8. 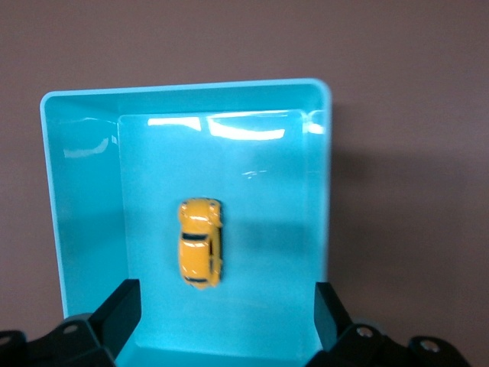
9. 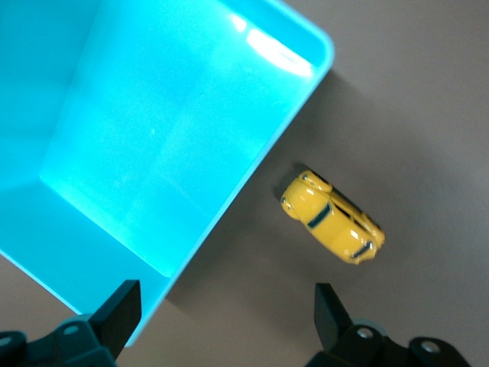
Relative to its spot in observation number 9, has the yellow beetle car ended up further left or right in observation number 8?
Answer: left
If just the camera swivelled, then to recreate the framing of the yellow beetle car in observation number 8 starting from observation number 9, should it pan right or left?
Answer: right
